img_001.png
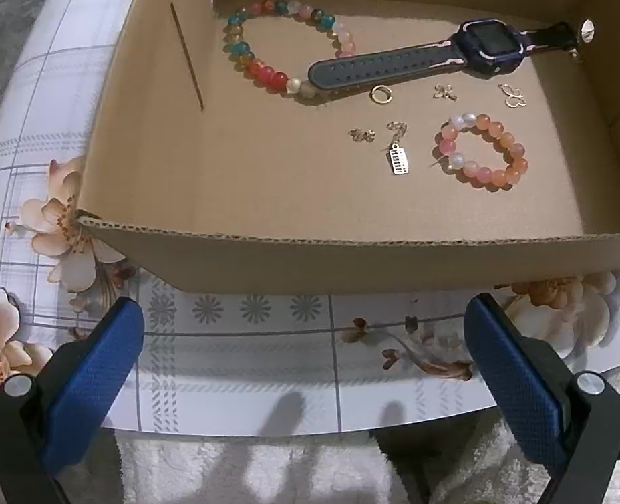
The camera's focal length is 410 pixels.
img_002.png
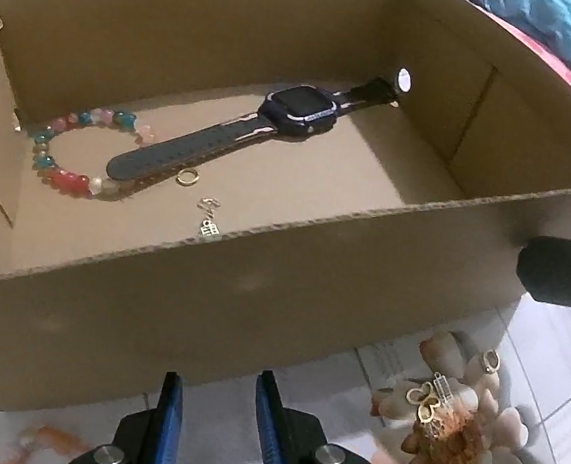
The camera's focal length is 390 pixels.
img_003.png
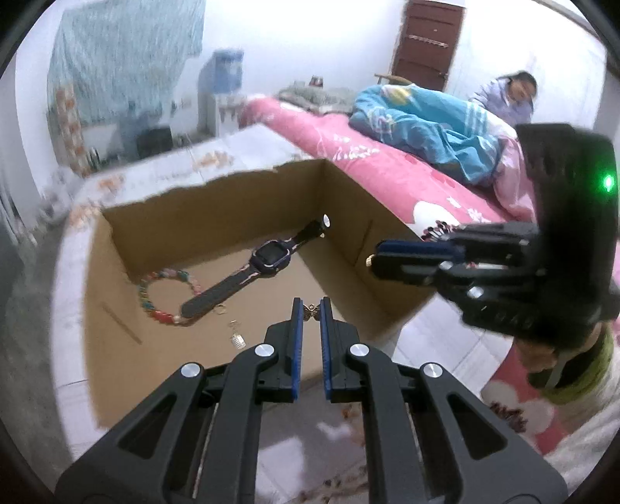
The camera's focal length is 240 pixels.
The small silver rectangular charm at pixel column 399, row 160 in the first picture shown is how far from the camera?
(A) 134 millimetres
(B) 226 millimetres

B

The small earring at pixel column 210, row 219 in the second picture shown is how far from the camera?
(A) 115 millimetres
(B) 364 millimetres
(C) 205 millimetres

C

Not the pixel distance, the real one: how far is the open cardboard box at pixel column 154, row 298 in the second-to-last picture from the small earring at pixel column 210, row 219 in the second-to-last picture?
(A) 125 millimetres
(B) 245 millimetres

A

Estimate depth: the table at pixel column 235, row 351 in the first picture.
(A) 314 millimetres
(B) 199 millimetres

B

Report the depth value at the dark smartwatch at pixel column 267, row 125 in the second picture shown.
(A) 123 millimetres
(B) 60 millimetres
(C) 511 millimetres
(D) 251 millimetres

D

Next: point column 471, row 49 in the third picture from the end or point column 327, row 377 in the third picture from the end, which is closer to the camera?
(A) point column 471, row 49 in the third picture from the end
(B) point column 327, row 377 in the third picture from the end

B

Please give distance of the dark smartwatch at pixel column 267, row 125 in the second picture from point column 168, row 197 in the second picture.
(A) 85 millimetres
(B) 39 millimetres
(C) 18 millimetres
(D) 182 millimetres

A

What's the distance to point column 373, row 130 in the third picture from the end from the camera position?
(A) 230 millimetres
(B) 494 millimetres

A

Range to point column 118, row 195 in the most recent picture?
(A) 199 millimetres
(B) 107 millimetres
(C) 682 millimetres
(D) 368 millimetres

D

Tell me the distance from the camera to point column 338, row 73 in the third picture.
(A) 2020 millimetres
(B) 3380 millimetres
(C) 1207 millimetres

A

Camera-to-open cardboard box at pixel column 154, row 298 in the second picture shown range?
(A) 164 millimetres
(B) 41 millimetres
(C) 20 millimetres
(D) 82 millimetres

D

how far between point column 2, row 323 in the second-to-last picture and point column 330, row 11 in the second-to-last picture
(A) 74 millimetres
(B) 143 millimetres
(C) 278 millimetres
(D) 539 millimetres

C

